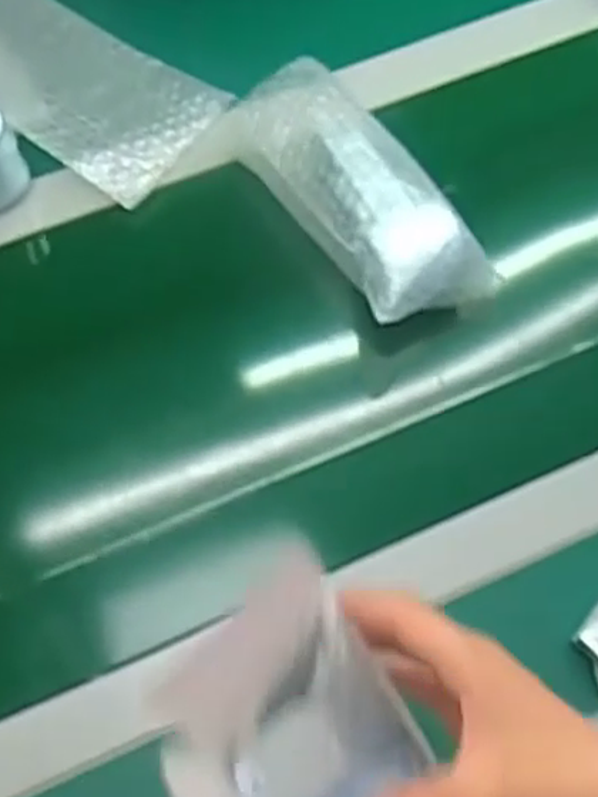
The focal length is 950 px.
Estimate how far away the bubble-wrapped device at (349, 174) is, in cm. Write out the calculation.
Edges: (264, 80), (457, 306)
Actual size ≈ 19.8 cm
Size in the image = √((457 - 264)² + (306 - 80)²) = 297 px
Depth = focal length · actual size / size in the image = 950 · 19.8 / 297 = 63.3 cm
